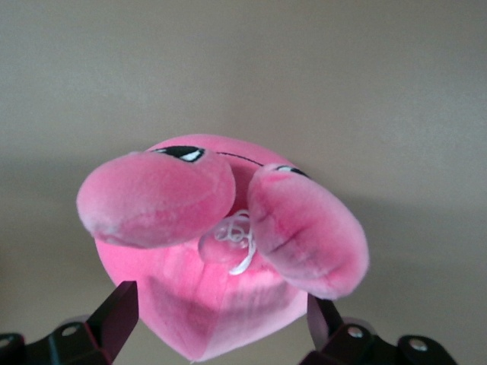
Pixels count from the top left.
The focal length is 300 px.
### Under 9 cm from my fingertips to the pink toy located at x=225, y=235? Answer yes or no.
yes

